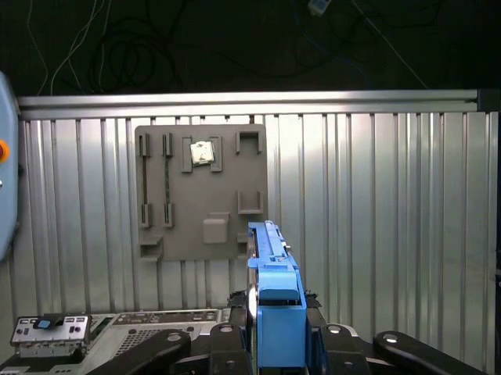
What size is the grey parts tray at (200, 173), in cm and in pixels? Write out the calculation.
Real size ≈ 21.3 cm
Opposite edges: (200, 125), (204, 258)
Size in pixels = √((204 - 200)² + (258 - 125)²) = 133 px
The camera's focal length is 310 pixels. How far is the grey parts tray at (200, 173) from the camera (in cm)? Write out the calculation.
Depth = focal length · real size / size in pixels = 310 · 21.3 / 133 = 49.6 cm
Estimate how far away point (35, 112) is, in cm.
48.5
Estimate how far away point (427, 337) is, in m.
0.533
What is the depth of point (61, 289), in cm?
50.2
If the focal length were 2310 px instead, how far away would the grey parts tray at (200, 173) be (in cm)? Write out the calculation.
Depth = focal length · real size / size in pixels = 2310 · 21.3 / 133 = 369.9 cm
